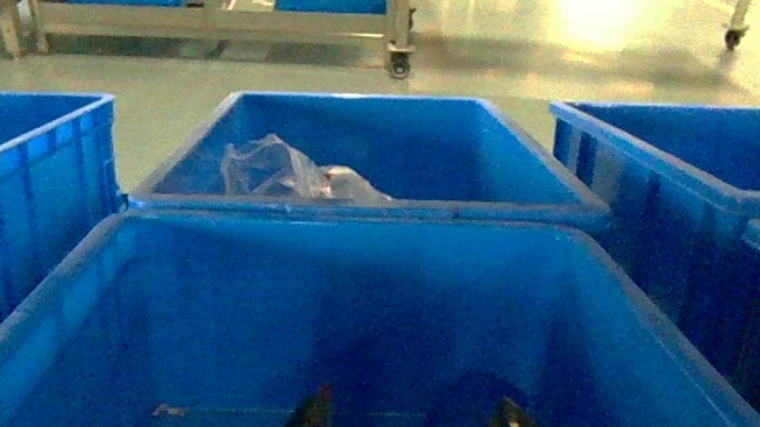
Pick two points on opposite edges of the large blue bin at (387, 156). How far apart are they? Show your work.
Actual span: about 33.9 cm
Opposite edges: (182, 146), (561, 166)
Span in the image = sqrt((561 - 182)^2 + (166 - 146)^2) = 380 px
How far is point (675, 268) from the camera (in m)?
0.569
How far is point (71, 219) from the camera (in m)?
0.769
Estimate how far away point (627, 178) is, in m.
0.660
